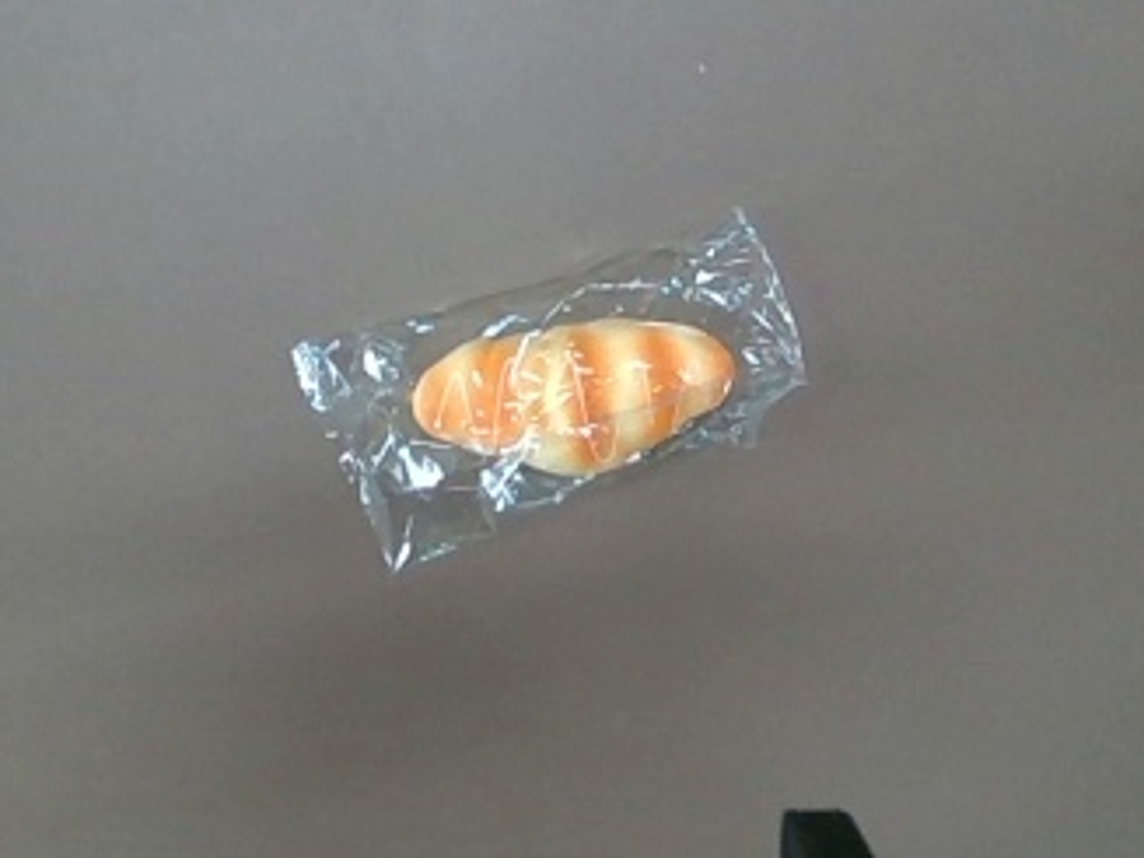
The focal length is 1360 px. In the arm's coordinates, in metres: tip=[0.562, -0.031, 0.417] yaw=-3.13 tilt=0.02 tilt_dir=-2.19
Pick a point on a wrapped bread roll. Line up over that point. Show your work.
Wrapped bread roll: at (558, 390)
Spot straight below the gripper: (423, 305)
Gap right in the picture ≈ 0.055 m
Gap up in the picture ≈ -0.032 m
Picture right, in the arm's axes = (cos(yaw), sin(yaw)) = (cos(-3.13), sin(-3.13)) = (-1.000, -0.012)
Picture up, in the arm's axes = (-sin(yaw), cos(yaw)) = (0.012, -1.000)
Move = gap right × picture right + gap up × picture up = 0.055 × (-1.000, -0.012) + (-0.032) × (0.012, -1.000) = (-0.055, 0.031) m
Target = tip + move = (0.562, -0.031) + (-0.055, 0.031) = (0.507, 0.000) m
Length of the move = √((-0.055)² + 0.031²) = 0.063 m
Lined up already (within 0.02 m)? 0.063 ≥ 0.02, so no
